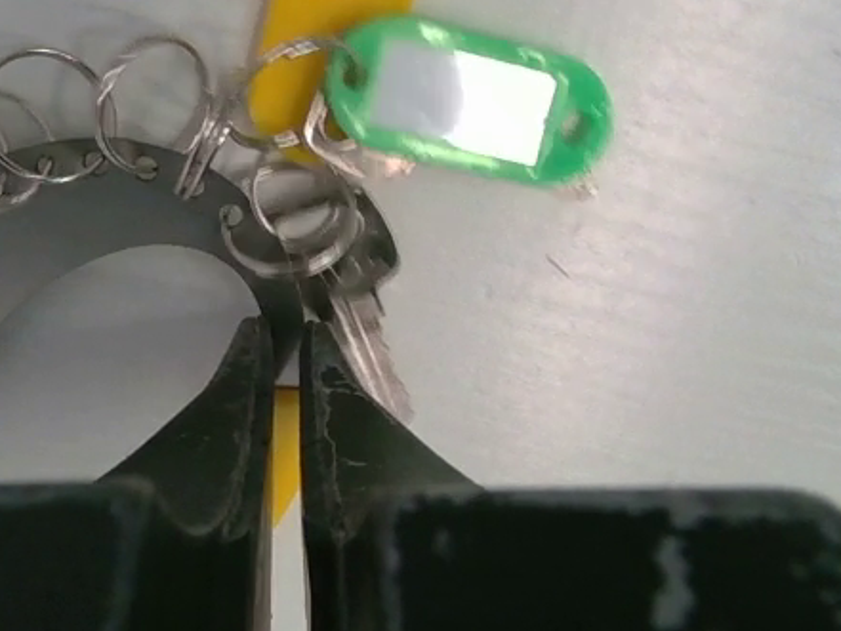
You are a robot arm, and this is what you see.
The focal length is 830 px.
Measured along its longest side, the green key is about 49 millimetres.
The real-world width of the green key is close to 22 millimetres.
